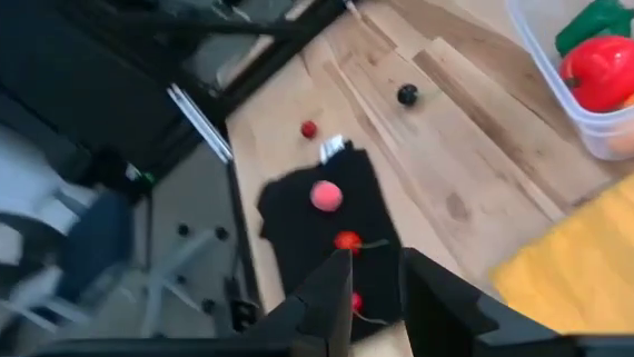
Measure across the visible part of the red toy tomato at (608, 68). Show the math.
Physical span ≈ 5.4 cm
Edge pixels: (584, 41), (631, 94)
Span in pixels = √((631 − 584)² + (94 − 41)²) = 71 px
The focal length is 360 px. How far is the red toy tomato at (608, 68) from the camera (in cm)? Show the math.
Depth = focal length × physical span / span in pixels = 360 × 5.4 / 71 = 27.4 cm
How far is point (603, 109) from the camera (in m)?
0.282
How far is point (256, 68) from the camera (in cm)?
67.9
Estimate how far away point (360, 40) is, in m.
0.551
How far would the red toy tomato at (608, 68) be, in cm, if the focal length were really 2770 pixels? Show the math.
Depth = focal length × physical span / span in pixels = 2770 × 5.4 / 71 = 210.7 cm
